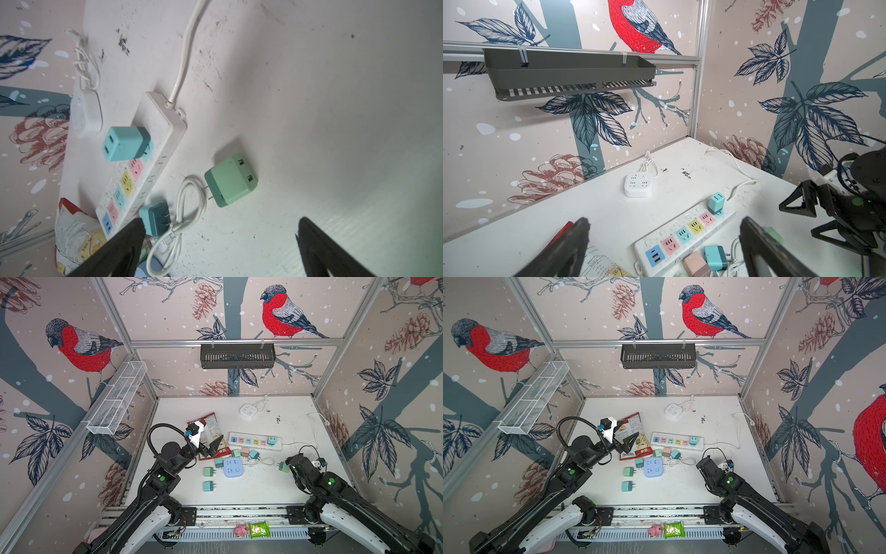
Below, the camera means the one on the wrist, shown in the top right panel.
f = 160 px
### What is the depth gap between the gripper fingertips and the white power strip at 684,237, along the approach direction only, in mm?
177mm.

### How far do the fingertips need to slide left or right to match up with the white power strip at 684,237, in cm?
Right 6cm.

